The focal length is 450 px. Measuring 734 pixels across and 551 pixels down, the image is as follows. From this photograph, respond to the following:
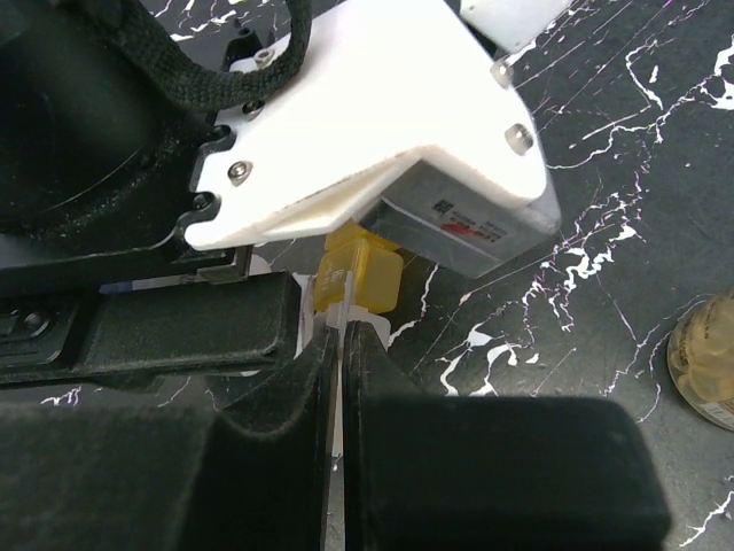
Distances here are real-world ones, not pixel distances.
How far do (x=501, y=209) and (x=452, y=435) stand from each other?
5.9 centimetres

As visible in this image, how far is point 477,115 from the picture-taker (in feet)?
0.256

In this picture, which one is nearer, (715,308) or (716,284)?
(715,308)

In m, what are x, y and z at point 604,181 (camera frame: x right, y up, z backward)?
(0.111, 0.046, -0.210)

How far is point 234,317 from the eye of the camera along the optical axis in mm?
102

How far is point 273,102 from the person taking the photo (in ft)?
0.312

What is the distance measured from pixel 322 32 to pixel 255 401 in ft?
0.250

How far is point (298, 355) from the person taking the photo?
0.108 metres

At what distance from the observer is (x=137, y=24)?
0.286 feet

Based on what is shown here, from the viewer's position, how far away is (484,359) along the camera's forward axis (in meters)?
0.195

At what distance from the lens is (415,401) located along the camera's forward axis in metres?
0.034

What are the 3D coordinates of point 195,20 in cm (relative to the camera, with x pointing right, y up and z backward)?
(-12.7, 19.1, -32.9)

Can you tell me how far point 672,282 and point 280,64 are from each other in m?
0.180

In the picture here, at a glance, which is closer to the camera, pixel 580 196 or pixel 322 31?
pixel 322 31

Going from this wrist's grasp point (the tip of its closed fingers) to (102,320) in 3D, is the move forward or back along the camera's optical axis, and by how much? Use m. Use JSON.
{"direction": "back", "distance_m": 0.042}

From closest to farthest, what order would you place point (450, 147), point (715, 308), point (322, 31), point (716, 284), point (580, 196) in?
1. point (450, 147)
2. point (322, 31)
3. point (715, 308)
4. point (716, 284)
5. point (580, 196)

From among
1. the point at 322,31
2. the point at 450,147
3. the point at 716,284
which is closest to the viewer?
the point at 450,147

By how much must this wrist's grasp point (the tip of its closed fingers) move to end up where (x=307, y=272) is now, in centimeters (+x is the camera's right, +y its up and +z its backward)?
(-2.2, 2.0, -8.2)

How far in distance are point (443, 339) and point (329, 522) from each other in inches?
3.57

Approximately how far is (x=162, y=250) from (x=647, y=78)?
0.245 meters

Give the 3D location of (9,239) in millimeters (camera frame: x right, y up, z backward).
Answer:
(-77, 9, -96)

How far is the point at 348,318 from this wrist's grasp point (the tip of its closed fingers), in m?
0.024

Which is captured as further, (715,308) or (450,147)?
(715,308)

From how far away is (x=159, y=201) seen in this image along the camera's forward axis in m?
0.092

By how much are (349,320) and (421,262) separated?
0.200 ft

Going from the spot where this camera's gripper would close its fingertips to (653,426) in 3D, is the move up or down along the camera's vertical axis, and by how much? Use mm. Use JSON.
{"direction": "down", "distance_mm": 39}

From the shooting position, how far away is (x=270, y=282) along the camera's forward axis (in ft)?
0.345
